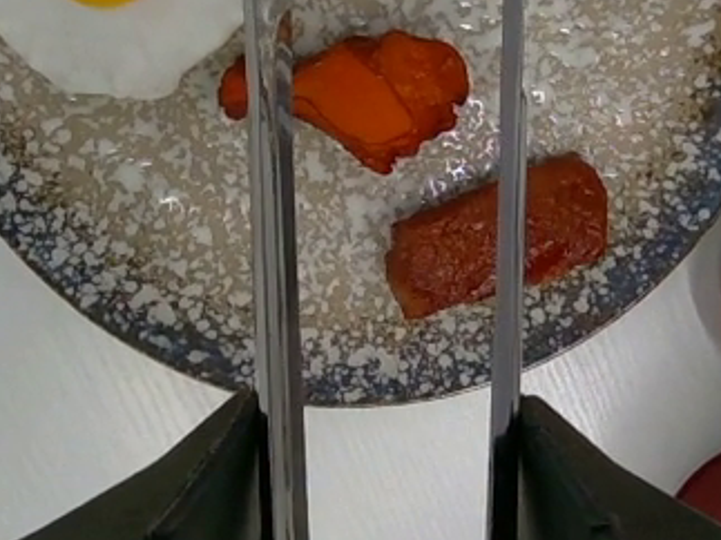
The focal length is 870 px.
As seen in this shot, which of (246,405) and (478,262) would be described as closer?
(246,405)

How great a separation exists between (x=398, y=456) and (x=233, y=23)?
15.8 cm

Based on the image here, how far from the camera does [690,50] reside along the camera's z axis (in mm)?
274

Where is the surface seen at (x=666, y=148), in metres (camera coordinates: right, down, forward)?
(0.099, -0.039, 0.279)

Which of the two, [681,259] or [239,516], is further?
[681,259]

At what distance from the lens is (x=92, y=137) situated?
0.913ft

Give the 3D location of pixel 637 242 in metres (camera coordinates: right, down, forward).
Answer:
(0.091, -0.009, 0.281)

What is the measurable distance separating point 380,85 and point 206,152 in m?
0.064

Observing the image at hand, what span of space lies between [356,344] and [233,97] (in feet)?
0.292

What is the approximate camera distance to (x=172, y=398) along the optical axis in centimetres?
30.6

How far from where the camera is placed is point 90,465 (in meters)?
0.311

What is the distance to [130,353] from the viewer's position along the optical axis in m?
0.302

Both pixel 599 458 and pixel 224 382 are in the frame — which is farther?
pixel 224 382

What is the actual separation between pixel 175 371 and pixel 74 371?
34mm

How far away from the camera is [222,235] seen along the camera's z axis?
286mm

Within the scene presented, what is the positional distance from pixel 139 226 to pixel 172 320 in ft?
0.105

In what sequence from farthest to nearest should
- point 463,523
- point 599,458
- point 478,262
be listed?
point 463,523 → point 478,262 → point 599,458

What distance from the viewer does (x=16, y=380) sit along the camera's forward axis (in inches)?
11.96

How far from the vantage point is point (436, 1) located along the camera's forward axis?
0.271 m

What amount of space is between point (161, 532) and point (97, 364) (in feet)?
0.748

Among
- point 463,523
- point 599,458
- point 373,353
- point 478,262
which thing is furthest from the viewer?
point 463,523

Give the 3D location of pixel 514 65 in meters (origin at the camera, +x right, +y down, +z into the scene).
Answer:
(0.048, -0.063, 0.270)

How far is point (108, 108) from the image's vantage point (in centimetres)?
27.6
